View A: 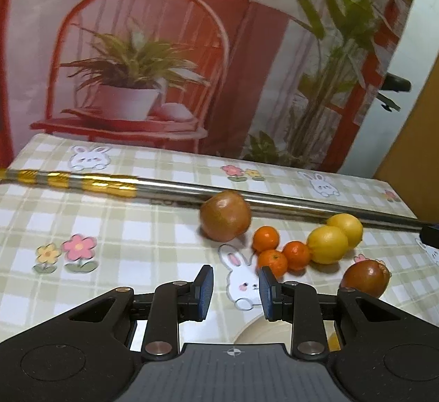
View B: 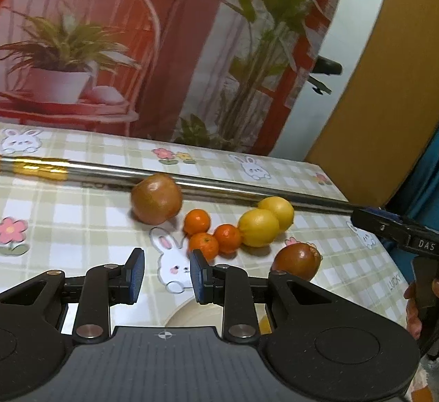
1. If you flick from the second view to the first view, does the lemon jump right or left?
right
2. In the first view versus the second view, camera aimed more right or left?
left
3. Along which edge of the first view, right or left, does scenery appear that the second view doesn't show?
left
